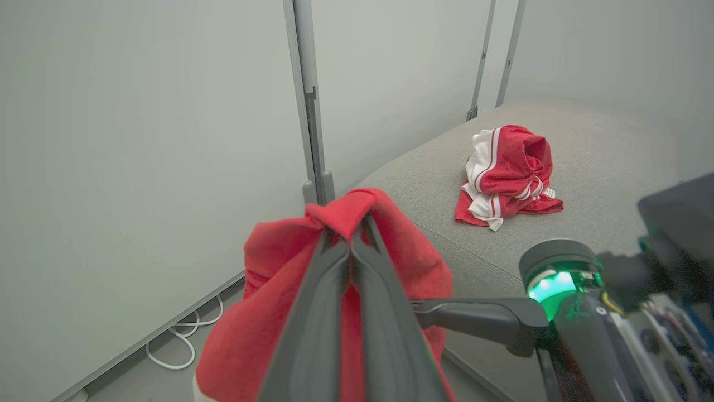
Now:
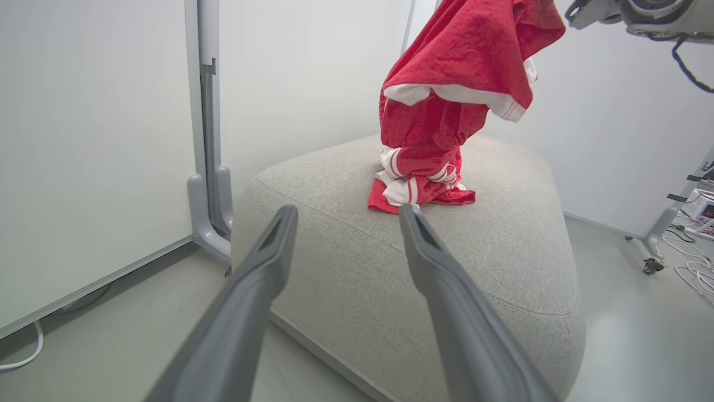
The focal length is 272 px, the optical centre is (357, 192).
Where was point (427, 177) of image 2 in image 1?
[510, 196]
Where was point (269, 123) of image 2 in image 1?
[360, 127]
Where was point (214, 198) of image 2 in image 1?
[322, 197]
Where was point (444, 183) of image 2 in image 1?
[528, 198]
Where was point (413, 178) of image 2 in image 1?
[496, 196]
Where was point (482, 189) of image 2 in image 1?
[574, 192]
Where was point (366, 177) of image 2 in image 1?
[452, 187]
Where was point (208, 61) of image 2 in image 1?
[310, 90]
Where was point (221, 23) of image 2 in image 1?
[317, 55]
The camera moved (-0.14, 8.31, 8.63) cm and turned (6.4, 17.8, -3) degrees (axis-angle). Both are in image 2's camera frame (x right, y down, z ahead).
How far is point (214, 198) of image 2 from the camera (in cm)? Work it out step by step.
Match in image 1: (322, 197)
Lens distortion: small
Without the rotation = (322, 197) rotated by (-6.4, -17.8, 3) degrees = (228, 225)
Shift in y = 225 - 198 = 27 px
Pixels from centre = 225 - 192 = 33 px
Depth = (focal length × move down - pixels from centre × move ahead) / shift = (272 × 8.31 - 33 × 8.63) / 27 = (2260.32 - 284.79) / 27 = 1975.53 / 27 = 73.2 cm
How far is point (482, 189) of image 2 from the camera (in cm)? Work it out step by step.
Match in image 1: (574, 192)
Lens distortion: small
Without the rotation = (574, 192) rotated by (-6.4, -17.8, 3) degrees = (460, 228)
Shift in y = 228 - 189 = 39 px
Pixels from centre = 228 - 192 = 36 px
Depth = (focal length × move down - pixels from centre × move ahead) / shift = (272 × 8.31 - 36 × 8.63) / 39 = (2260.32 - 310.68) / 39 = 1949.64 / 39 = 50.0 cm
